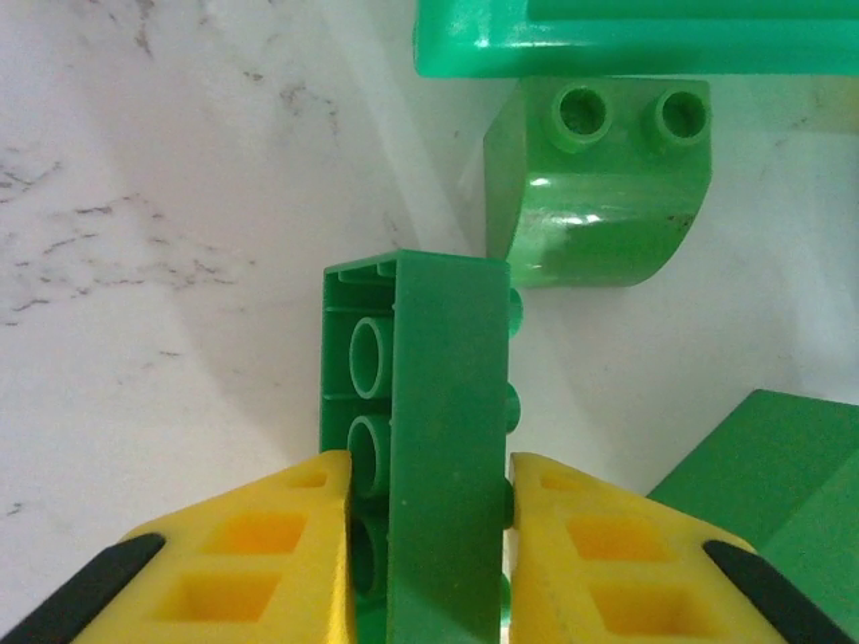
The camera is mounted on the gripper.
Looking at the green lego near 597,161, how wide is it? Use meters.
It's about 0.040m across.

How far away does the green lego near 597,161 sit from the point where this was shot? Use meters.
Estimated at 0.080m.

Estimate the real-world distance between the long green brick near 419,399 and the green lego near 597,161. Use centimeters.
Approximately 4.5cm.

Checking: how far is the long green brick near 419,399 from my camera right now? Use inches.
I'd say 2.9in.

